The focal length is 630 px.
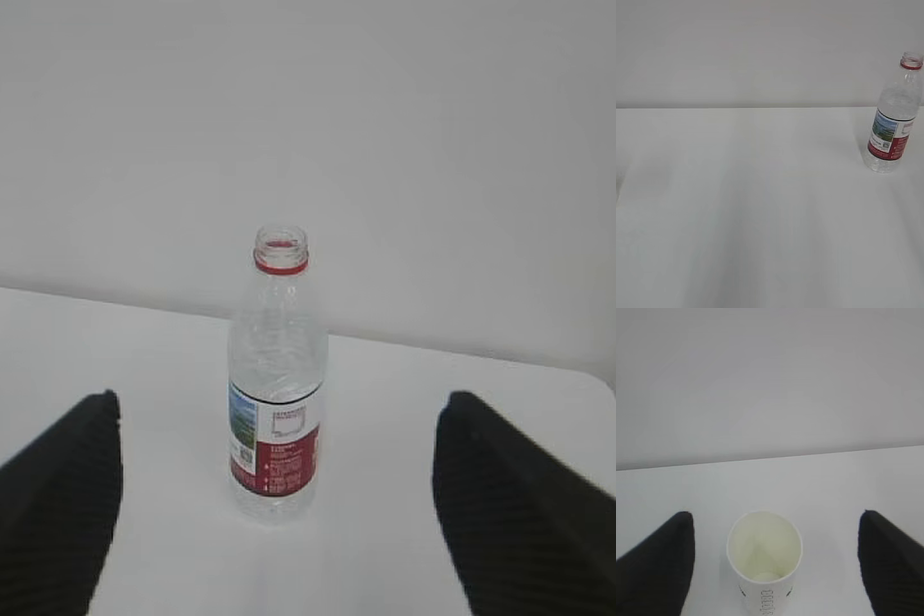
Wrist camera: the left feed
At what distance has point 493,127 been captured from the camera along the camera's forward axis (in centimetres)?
50.0

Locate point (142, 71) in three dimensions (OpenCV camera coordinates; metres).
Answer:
(-0.137, -0.197, 0.514)

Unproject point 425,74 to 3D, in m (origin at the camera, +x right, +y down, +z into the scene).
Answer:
(0.090, -0.179, 0.482)

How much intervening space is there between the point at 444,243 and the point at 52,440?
511 millimetres

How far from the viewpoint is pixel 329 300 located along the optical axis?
0.634 metres

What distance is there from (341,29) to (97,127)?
0.773 ft

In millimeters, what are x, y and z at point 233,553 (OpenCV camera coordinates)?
(-52, 170, 444)

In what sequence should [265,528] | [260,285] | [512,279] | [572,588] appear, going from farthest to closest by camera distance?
[512,279], [265,528], [260,285], [572,588]

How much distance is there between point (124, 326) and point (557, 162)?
425mm

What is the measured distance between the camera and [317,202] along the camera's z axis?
0.566 metres

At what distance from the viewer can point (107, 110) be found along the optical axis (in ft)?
1.779

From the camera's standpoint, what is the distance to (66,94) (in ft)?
1.767

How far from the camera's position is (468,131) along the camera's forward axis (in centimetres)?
50.5

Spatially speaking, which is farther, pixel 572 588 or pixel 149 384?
pixel 149 384

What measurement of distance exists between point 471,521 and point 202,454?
1.410ft

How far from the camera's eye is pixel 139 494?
477 millimetres

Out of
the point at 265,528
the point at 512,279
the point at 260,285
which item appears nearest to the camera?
the point at 260,285

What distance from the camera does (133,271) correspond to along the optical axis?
652 mm

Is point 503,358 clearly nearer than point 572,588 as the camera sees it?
No

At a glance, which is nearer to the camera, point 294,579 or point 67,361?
point 294,579

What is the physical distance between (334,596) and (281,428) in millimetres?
119

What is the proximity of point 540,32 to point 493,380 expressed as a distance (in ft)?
0.988

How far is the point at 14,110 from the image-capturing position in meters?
0.557
